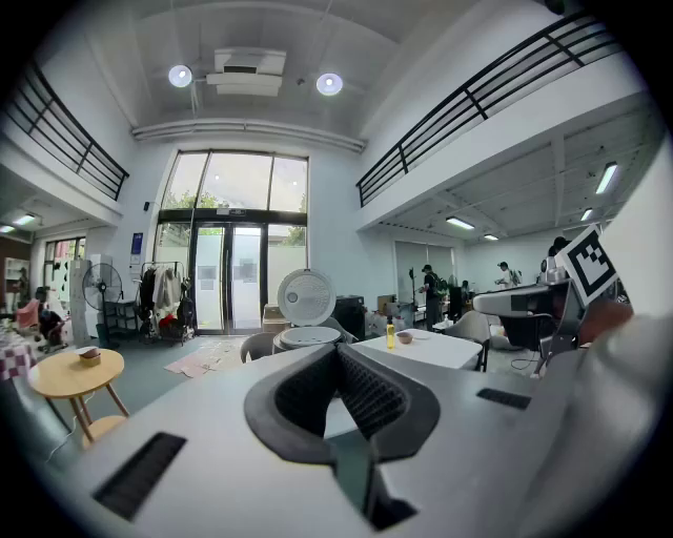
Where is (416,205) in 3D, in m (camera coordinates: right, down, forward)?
(1.804, -1.383, 3.203)

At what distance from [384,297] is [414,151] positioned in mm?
3610

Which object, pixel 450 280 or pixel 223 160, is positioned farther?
pixel 450 280

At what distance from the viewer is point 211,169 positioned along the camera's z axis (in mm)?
3212

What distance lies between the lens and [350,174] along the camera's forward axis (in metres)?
4.384

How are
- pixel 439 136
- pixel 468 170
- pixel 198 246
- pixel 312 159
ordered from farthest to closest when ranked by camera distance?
pixel 312 159, pixel 198 246, pixel 439 136, pixel 468 170

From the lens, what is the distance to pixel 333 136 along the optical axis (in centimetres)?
373.7

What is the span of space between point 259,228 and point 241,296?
1679 millimetres

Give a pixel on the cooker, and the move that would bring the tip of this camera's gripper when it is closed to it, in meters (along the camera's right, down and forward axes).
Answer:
(307, 336), offset (-0.129, 0.245, 0.540)

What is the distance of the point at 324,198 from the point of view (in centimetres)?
400.2

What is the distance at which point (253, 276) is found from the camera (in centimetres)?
348.5

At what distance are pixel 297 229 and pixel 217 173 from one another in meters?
2.678

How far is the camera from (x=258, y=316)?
3.442 meters

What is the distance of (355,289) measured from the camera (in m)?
4.065

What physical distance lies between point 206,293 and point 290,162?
161.61 inches

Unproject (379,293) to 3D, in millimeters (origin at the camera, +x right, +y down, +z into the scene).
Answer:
(1203, 729, 4317)

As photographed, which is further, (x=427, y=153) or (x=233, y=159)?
(x=233, y=159)

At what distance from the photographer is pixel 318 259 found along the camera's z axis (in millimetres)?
3782
